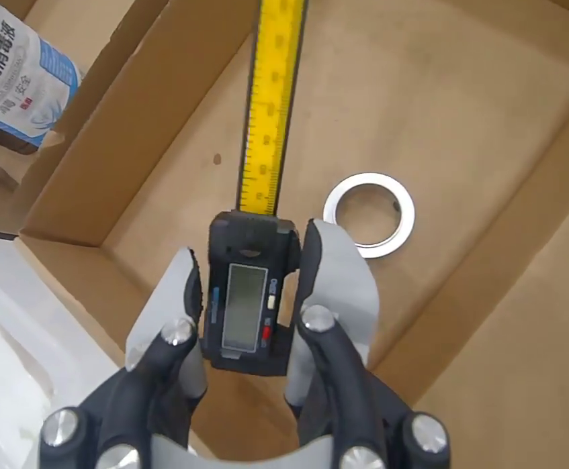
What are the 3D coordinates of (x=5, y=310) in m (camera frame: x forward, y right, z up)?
(0.127, -0.127, -0.035)

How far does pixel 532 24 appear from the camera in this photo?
201 mm

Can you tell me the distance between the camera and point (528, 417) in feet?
0.395

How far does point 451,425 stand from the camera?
0.120 meters

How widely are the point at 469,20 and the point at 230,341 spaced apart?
0.235 metres

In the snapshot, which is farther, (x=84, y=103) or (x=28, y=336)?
(x=84, y=103)

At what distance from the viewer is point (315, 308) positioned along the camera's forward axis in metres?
0.089

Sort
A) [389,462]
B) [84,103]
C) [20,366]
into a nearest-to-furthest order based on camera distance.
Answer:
[389,462] → [84,103] → [20,366]

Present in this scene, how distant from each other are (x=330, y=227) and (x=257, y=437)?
0.117 meters

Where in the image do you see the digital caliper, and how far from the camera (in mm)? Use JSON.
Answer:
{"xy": [269, 115], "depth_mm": 107}

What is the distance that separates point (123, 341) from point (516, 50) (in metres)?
0.276

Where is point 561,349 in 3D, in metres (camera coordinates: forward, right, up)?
(0.121, 0.102, -0.042)

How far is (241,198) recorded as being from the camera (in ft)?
0.378

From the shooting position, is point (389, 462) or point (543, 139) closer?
point (389, 462)

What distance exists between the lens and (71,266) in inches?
7.21

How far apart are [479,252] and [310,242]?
112 millimetres

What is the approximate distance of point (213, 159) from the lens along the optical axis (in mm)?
224

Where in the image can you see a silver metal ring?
(330, 216)

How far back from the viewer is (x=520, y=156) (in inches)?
7.53
